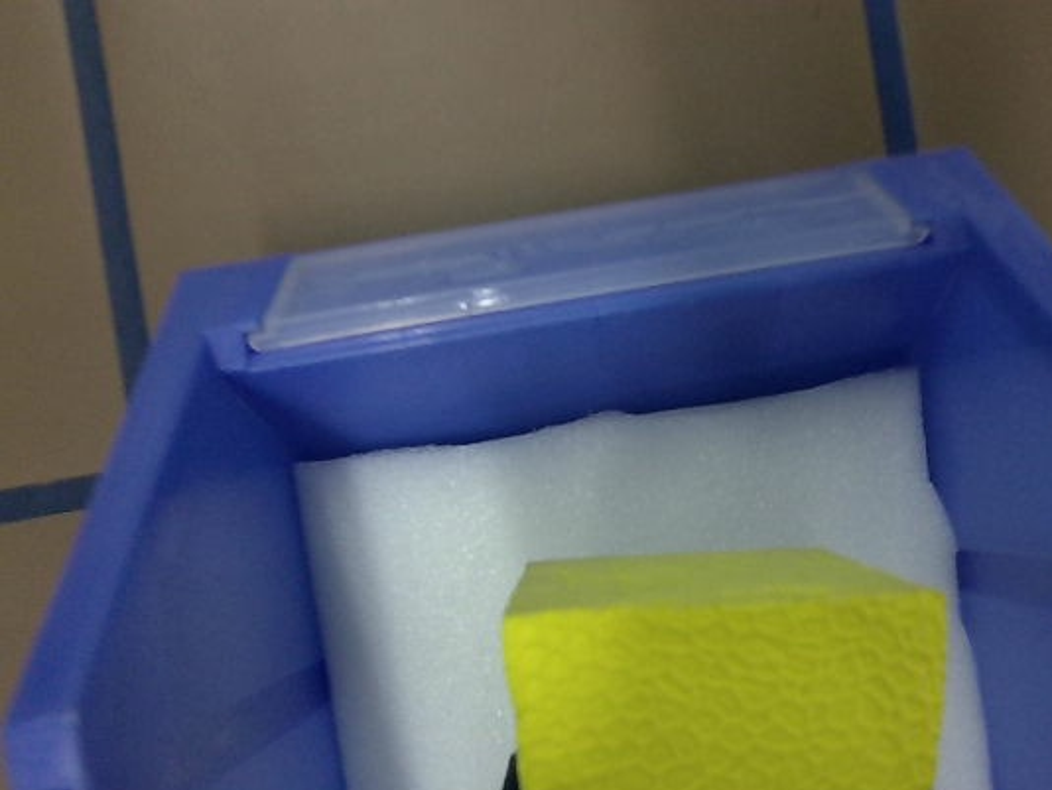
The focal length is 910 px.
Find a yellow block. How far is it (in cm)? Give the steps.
Position in the image: (729, 714)
Opposite edges: (519, 747), (934, 747)
Apparent size = 934 − 519 = 415 px
Real size ≈ 5.7 cm
Depth = focal length × real size ÷ apparent size = 910 × 5.7 ÷ 415 = 12.5 cm
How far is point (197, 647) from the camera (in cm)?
18.0
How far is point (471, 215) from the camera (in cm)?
27.5
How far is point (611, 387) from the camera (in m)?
0.236
